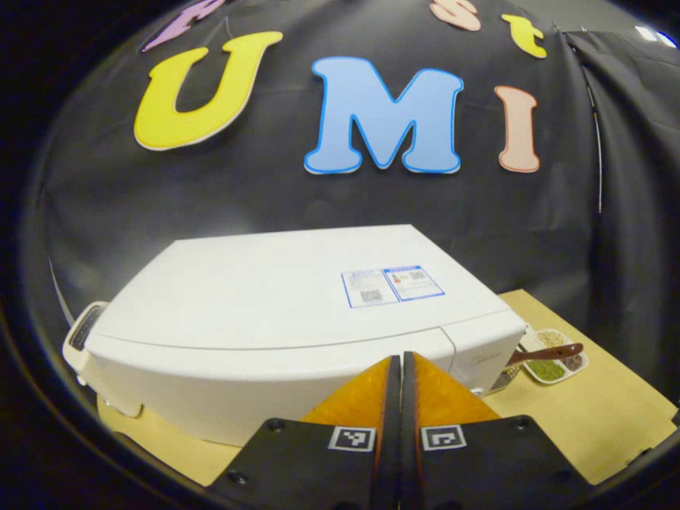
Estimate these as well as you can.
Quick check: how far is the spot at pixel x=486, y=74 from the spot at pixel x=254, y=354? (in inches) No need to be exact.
31 in
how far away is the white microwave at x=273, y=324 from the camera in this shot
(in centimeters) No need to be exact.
20 cm
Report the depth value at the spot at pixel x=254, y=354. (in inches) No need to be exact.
6 in
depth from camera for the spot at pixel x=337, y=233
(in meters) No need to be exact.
0.39 m
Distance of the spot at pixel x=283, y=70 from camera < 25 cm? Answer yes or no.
no
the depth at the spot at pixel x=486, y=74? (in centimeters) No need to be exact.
42 cm
